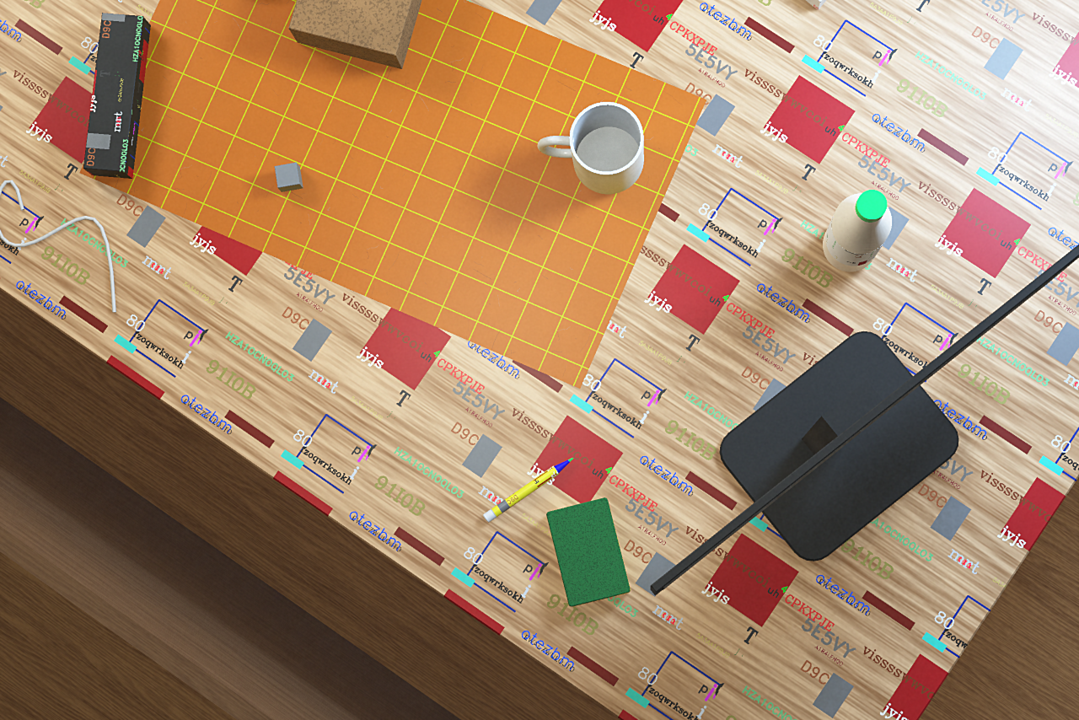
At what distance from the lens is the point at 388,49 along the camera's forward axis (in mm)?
2305

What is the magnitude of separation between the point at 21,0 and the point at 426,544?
77.3cm

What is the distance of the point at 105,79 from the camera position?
7.676 feet

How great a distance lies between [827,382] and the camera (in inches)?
90.06

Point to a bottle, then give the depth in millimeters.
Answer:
(857, 231), 2143 millimeters

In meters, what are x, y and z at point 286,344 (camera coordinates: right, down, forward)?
(-0.280, -0.017, 2.334)

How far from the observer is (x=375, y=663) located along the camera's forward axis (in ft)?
10.130

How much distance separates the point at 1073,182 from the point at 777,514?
0.489 m

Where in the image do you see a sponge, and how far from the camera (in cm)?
(587, 552), 226.1 cm

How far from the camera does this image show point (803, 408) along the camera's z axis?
228.5cm

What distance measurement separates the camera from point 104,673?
3.160 metres

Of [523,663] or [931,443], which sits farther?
[523,663]

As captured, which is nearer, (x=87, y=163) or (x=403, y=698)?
(x=87, y=163)

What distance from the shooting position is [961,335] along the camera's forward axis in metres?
2.296

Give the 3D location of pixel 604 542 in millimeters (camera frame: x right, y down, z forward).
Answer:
(70, 196, 2262)

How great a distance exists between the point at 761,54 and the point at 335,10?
0.474m

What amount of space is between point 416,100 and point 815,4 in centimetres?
45.6

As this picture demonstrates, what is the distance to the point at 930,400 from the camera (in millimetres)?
2279
